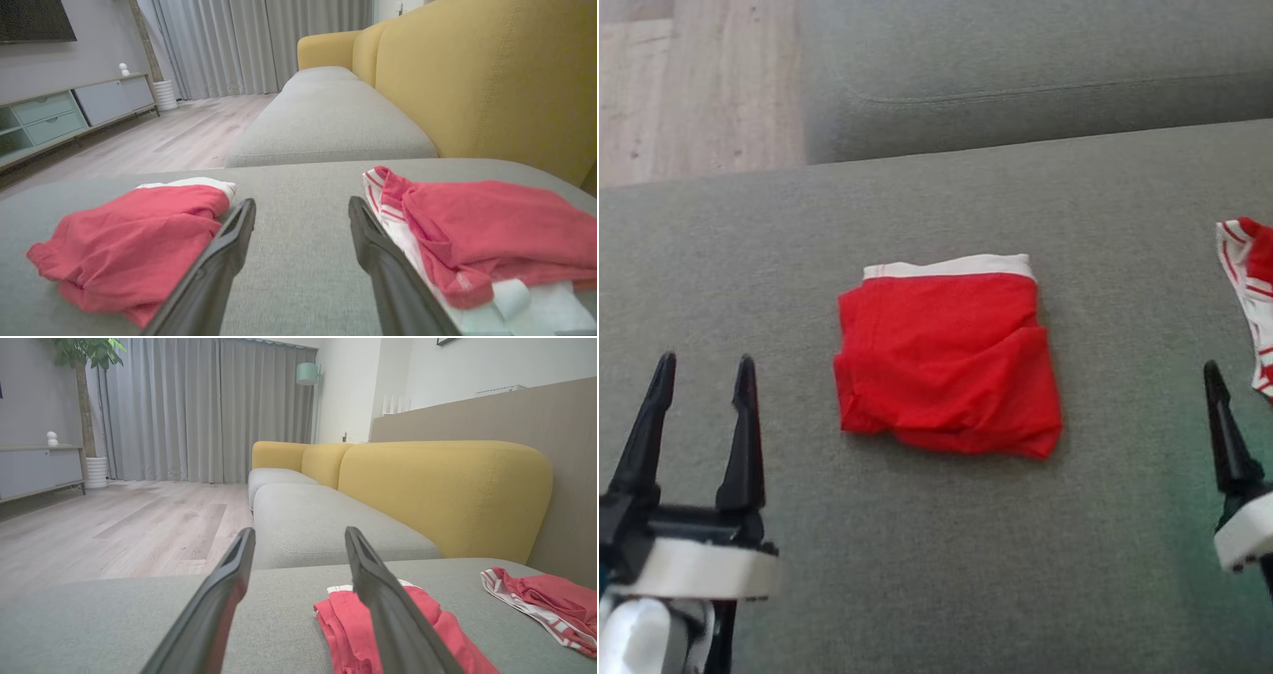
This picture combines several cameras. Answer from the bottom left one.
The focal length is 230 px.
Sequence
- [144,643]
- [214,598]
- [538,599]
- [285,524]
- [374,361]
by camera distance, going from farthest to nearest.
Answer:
[374,361] → [285,524] → [538,599] → [144,643] → [214,598]

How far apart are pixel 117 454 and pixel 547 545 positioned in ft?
13.845

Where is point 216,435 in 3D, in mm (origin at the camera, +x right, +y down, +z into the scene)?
(-1205, -1177, 3334)

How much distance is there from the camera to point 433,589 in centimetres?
38.6

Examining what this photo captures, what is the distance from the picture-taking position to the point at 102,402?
2.893 m

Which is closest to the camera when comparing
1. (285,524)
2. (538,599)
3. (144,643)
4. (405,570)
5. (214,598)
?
(214,598)

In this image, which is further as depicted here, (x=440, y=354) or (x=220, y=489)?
(x=220, y=489)

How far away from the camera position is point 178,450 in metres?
3.287

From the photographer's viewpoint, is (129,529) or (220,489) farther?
(220,489)

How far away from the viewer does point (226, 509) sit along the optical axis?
2.127 m

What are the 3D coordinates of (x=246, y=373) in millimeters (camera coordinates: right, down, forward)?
(-740, -2039, 3219)

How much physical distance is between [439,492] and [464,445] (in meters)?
0.171

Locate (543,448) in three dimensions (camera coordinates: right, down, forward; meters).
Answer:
(0.824, -0.228, 0.726)

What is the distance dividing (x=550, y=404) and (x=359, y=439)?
4.600 ft

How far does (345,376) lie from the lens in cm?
235.9

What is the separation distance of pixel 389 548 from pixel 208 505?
196.6 centimetres

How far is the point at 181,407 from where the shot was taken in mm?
3155

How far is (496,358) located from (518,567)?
1192 millimetres

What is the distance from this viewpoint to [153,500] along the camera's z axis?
223.9 cm

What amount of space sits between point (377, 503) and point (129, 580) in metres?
1.064

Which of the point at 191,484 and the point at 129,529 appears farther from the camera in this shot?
the point at 191,484

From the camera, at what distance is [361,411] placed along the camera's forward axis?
6.561 ft

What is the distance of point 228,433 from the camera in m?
3.377
